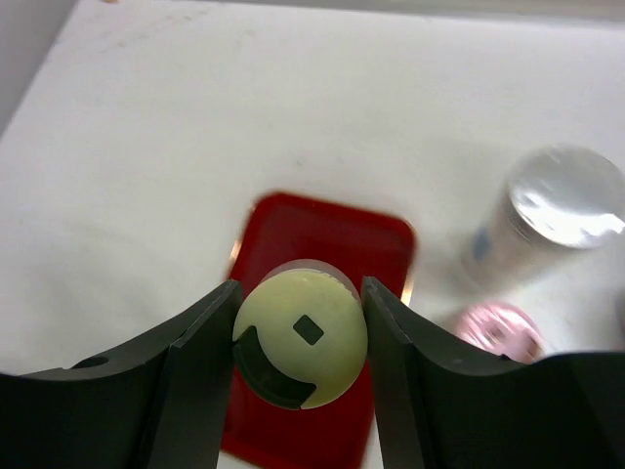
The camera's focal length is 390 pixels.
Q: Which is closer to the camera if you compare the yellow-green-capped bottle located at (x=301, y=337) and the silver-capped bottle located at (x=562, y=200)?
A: the yellow-green-capped bottle
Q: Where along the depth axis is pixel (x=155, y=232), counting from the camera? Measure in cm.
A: 41.9 centimeters
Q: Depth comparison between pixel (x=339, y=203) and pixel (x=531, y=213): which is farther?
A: pixel (x=339, y=203)
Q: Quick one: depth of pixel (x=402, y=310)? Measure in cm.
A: 10.6 centimeters
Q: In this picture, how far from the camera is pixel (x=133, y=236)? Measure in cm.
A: 42.3 centimeters
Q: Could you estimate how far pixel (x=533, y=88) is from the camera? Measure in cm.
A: 38.8 centimeters
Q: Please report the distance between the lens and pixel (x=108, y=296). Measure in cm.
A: 40.6 centimeters
